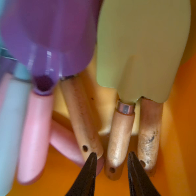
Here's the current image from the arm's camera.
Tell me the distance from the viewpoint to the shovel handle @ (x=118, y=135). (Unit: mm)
112 millimeters.
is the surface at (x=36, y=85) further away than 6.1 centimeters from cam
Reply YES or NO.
YES.
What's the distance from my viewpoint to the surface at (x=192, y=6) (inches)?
2.5 inches.
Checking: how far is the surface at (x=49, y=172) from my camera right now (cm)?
14.8 centimeters.
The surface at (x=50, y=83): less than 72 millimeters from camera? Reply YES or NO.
NO.
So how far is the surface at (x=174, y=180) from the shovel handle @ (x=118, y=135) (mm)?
61 millimeters.
